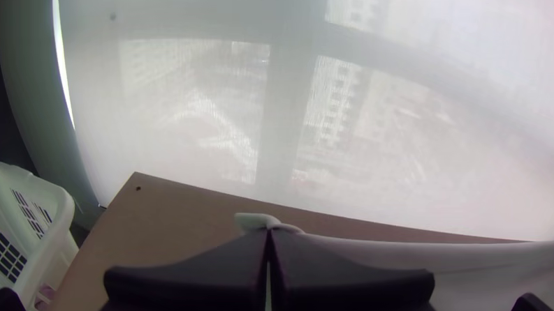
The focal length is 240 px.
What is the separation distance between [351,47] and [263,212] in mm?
262

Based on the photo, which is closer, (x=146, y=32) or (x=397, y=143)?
(x=146, y=32)

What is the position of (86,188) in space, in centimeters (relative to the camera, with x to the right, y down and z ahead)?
(-66.3, 10.4, 64.1)

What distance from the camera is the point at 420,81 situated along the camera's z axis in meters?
0.326

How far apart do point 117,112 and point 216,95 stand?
250 mm

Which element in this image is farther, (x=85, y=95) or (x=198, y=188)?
(x=85, y=95)

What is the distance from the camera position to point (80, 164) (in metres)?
0.575

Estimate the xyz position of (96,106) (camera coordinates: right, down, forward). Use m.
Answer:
(-0.417, -0.124, 0.440)

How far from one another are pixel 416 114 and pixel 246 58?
11.59 inches

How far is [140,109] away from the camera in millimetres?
430

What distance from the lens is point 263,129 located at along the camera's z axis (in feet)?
1.389

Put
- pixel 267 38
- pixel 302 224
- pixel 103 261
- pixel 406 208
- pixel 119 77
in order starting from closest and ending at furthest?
pixel 103 261 < pixel 302 224 < pixel 267 38 < pixel 119 77 < pixel 406 208

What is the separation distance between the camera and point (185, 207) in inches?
9.98

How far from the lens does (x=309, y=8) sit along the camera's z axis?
0.960 ft

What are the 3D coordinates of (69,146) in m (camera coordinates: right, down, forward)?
(-0.635, -0.043, 0.537)

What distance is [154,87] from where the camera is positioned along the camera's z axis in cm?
39.7

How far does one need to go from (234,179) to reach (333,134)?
22.3 centimetres

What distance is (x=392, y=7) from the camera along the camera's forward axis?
0.881ft

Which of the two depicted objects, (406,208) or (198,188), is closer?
(198,188)

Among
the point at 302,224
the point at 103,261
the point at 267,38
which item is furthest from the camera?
the point at 267,38

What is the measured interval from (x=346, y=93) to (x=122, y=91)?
429 mm

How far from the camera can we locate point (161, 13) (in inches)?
12.24

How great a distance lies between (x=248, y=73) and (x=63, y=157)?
2.369ft
